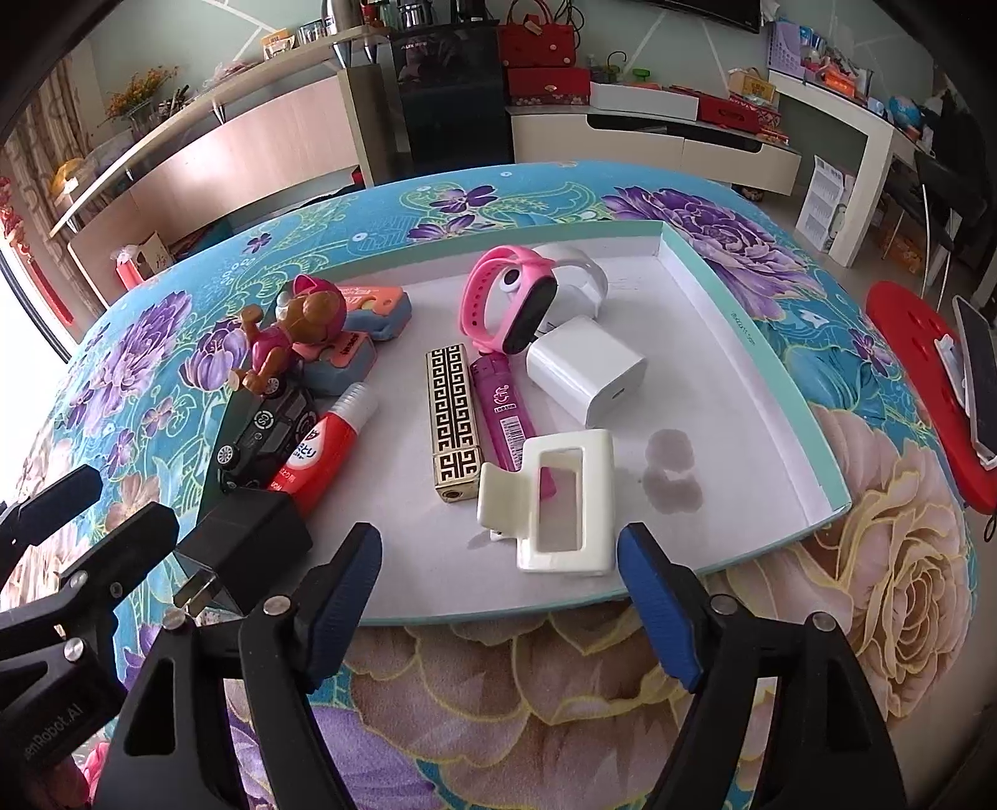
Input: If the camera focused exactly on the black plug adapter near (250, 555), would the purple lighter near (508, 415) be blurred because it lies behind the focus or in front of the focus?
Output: behind the focus
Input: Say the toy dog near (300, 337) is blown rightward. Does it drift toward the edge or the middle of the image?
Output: the middle
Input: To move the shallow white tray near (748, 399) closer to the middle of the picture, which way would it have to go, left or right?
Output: left
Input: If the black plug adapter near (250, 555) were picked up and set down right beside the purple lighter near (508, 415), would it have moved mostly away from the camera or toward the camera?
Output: away from the camera
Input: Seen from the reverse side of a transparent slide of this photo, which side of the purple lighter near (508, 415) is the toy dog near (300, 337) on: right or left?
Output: right
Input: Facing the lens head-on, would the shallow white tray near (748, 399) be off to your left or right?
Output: left
